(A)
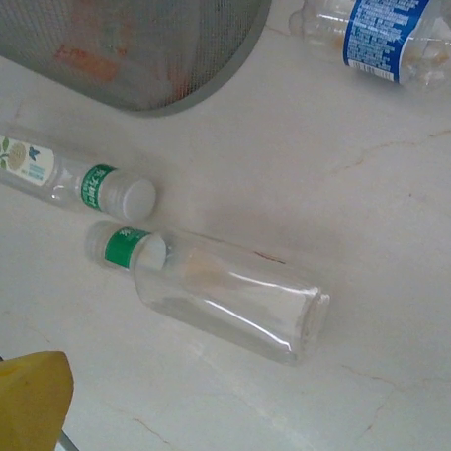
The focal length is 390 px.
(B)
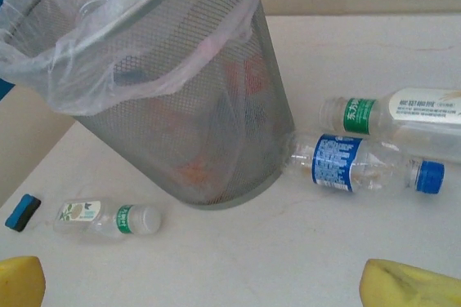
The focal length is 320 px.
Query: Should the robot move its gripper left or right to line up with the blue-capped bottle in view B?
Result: right
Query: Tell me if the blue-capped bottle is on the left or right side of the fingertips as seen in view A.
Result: right
